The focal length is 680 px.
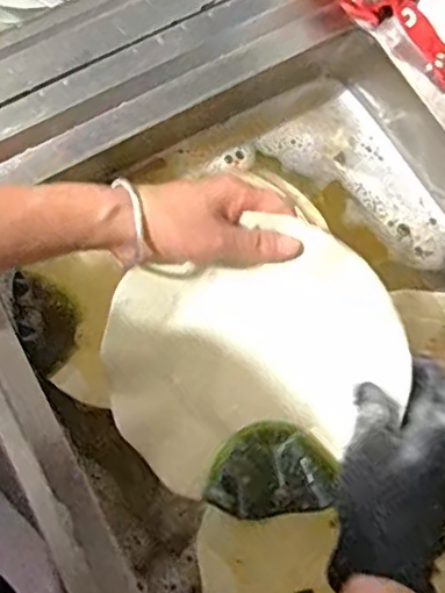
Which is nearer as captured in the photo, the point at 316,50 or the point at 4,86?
the point at 4,86

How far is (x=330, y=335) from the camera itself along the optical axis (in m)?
0.511

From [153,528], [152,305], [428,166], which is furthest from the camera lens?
[428,166]

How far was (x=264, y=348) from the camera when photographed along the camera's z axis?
0.524m

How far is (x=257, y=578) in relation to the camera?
624 millimetres

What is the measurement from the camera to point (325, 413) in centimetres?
51.7

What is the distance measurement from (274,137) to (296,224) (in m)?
0.232

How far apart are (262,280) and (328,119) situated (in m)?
0.280

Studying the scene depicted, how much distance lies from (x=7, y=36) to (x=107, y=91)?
106 millimetres

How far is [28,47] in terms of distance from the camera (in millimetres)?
566

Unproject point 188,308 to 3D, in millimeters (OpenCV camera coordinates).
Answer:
(-26, 7, 519)

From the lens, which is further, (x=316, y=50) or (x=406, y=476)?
(x=316, y=50)

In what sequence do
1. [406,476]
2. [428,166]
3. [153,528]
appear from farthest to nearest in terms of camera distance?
[428,166], [153,528], [406,476]

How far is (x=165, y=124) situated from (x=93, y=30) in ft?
0.351

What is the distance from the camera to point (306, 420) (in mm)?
522

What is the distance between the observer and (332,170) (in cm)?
70.3

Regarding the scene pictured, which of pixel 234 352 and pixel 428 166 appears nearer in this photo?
pixel 234 352

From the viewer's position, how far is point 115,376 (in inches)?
20.56

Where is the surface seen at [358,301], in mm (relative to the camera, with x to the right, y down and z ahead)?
(92, 1, 500)

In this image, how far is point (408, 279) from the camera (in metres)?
0.689

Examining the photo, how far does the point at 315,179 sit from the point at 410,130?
104 millimetres

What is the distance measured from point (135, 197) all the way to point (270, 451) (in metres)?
0.213

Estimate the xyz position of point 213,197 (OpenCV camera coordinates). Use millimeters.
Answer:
(-7, -68, 460)
